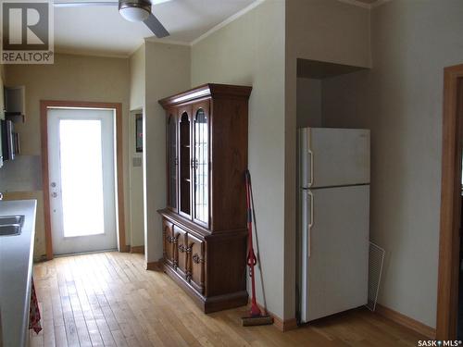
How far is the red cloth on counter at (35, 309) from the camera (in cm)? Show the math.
Opposite edges: (33, 278), (32, 330)
Actual size: about 36.6 cm
Apparent size = sqrt((33 - 32)^2 + (330 - 278)^2) = 52 px
Focal length: about 380 px
Distance = focal length * actual size / apparent size = 380 * 36.6 / 52 = 267.5 cm
